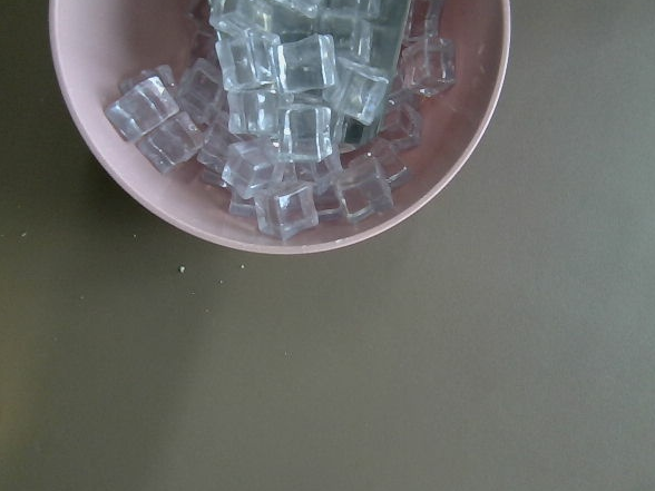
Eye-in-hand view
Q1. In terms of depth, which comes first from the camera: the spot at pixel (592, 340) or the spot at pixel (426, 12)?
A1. the spot at pixel (426, 12)

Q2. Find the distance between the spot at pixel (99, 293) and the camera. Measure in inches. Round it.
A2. about 13 in

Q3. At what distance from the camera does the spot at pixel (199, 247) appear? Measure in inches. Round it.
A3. about 13 in

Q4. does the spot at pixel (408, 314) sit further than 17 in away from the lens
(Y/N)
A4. N

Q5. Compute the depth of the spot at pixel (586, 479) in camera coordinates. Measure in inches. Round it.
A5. about 14 in

